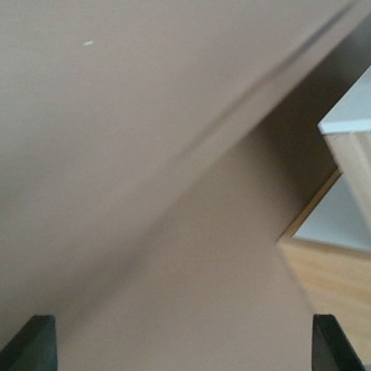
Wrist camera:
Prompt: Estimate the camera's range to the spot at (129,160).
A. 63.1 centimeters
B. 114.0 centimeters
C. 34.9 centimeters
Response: C.

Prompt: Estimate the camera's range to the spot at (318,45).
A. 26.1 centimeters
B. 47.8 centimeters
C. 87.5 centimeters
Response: B.

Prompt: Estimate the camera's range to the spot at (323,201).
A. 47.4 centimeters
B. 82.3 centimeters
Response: A.

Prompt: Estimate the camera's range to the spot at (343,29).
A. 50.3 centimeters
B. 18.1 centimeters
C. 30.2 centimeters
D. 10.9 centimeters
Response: A.

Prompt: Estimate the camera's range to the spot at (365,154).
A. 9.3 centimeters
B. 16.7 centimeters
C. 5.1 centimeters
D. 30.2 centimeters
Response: D.

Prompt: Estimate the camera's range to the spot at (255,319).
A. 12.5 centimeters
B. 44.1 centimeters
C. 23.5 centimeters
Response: B.

